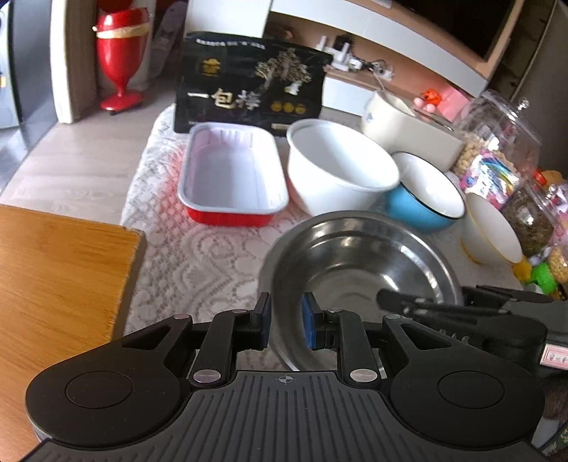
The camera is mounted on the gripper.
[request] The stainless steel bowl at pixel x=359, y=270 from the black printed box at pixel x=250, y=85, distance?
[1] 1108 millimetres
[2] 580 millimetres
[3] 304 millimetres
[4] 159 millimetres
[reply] 3
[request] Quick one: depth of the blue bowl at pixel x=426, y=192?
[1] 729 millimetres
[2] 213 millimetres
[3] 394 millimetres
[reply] 3
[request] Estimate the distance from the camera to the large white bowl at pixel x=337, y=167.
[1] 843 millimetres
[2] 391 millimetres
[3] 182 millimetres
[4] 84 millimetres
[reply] 2
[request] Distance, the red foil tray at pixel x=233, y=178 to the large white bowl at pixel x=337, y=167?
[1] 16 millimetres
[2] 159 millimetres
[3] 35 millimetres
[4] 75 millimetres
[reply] 2
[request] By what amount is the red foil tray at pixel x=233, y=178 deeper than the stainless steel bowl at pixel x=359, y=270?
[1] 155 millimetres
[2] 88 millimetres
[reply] 2
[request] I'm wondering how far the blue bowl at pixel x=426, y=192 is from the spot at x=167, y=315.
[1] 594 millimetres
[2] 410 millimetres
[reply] 2
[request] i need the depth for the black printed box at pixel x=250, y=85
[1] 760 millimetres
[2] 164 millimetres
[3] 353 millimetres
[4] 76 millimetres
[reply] 3
